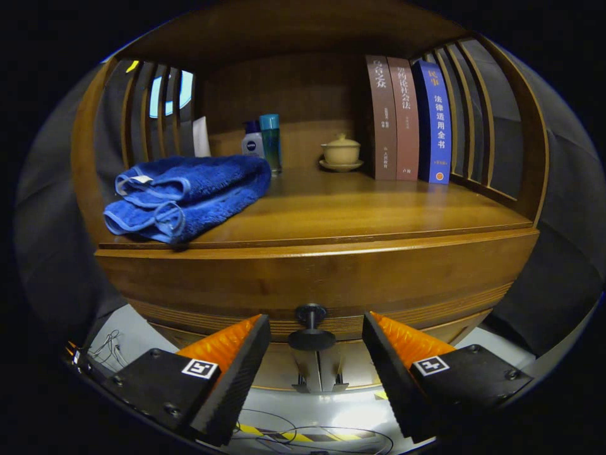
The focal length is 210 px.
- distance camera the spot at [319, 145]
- 0.433m
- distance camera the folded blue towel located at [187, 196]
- 0.163m
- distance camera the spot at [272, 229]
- 0.163m
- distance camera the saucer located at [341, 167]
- 0.359m
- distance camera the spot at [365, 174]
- 0.350m
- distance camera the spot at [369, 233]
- 0.142m
